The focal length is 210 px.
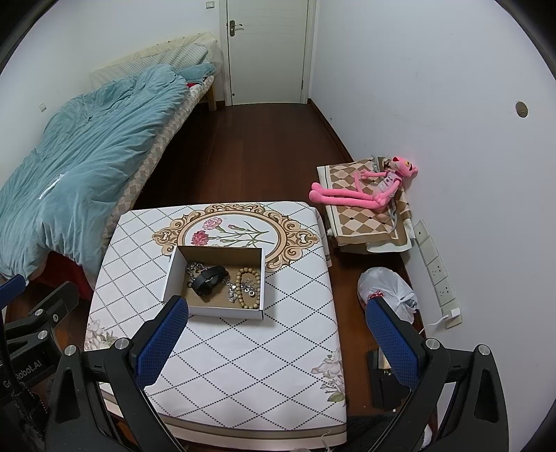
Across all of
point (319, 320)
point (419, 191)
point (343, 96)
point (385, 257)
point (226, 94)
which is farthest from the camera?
point (226, 94)

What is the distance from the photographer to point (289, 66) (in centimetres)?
172.9

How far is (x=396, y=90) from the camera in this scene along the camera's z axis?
69.6 centimetres

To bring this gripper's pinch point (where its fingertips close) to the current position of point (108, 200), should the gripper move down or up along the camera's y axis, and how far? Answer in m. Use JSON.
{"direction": "up", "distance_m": 0.145}

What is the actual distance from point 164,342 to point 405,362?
0.337 ft

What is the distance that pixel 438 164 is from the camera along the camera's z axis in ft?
1.906

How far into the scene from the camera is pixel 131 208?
0.621m

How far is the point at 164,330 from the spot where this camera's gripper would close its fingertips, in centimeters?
7.2

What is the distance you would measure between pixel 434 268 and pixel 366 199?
0.418m

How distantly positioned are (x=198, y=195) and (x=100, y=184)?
758 millimetres

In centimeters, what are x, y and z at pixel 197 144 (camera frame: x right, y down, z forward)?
(-64.5, -75.0, 155.5)

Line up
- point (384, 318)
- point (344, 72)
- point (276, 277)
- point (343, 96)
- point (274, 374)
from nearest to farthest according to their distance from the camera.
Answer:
point (384, 318) → point (274, 374) → point (276, 277) → point (344, 72) → point (343, 96)

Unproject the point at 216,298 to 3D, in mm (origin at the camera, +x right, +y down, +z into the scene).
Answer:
(-120, 124, 403)

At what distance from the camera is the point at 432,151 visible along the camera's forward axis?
59.4 centimetres

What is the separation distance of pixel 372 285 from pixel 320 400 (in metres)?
0.569

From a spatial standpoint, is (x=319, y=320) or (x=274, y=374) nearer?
(x=274, y=374)

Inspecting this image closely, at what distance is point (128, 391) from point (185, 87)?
4.969 ft

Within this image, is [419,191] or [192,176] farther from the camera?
[192,176]

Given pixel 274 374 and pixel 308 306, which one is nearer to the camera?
pixel 274 374

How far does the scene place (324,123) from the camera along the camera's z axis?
1.752m

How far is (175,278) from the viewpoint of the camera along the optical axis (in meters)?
0.383

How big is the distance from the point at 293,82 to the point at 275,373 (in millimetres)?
2491

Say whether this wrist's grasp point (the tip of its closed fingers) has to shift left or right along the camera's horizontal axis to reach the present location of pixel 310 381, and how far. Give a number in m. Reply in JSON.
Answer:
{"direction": "right", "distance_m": 0.059}

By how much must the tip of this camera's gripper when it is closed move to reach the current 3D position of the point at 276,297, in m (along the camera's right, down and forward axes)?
(-0.002, 0.084, 0.283)

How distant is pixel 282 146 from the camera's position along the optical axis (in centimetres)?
153.2

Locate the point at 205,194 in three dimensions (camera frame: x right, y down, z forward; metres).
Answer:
(-0.422, -0.245, 1.205)

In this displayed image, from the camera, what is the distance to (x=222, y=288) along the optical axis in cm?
41.7
